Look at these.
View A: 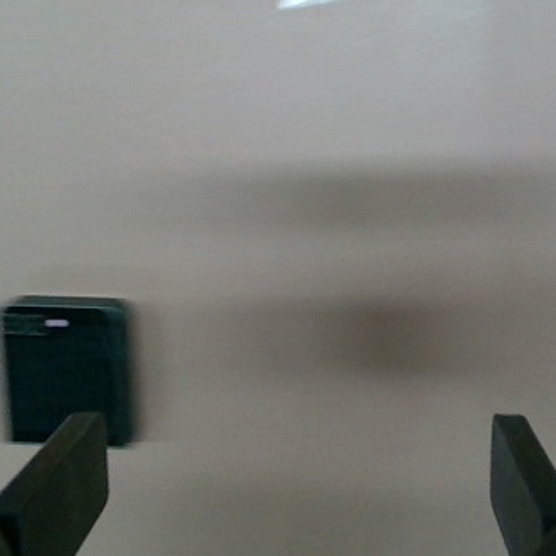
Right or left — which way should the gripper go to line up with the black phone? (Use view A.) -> left
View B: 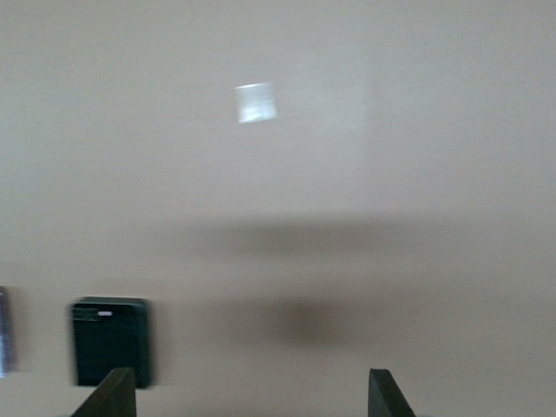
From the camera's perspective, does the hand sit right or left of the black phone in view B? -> right
